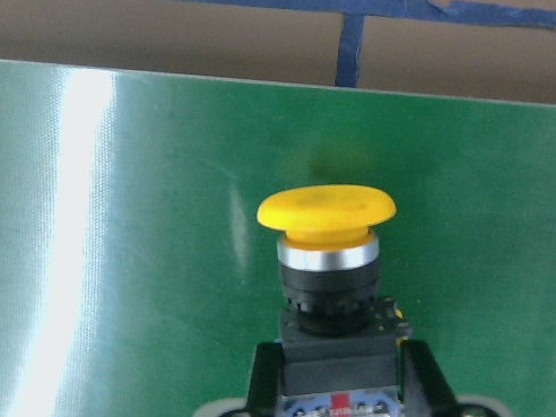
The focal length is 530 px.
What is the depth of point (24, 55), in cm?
24.5
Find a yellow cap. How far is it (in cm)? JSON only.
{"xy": [323, 217], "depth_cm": 14.7}
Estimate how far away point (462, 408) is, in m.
0.114
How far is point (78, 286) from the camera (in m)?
0.188
